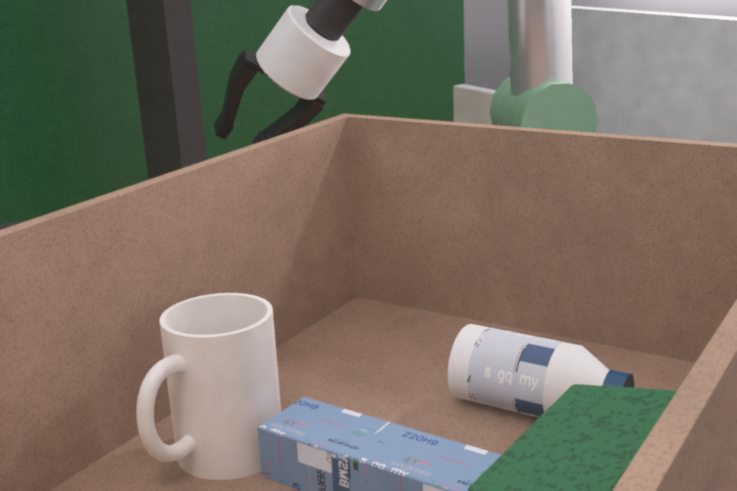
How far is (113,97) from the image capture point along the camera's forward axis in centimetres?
396.6

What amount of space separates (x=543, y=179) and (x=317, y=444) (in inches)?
11.66

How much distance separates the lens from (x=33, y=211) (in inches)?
148.28

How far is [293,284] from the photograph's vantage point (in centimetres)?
78.4

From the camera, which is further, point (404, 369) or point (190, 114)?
point (190, 114)

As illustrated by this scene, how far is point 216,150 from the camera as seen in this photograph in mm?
4462

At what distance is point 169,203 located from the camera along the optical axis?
2.121 ft

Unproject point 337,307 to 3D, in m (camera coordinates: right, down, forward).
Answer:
(-0.028, 0.055, 0.846)

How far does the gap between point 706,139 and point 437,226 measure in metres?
0.563

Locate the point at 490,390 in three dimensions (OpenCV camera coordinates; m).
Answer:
(0.082, 0.097, 0.640)

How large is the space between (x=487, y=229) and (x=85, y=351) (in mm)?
337

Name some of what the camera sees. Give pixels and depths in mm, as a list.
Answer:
- bottle [522,370]: 627 mm

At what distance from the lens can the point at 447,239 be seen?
0.801 m

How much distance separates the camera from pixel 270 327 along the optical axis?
1.935ft

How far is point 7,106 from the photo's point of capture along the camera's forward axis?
3.603 metres

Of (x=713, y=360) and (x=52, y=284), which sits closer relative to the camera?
(x=713, y=360)

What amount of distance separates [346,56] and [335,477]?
1.580 ft

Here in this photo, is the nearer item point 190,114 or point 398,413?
point 398,413
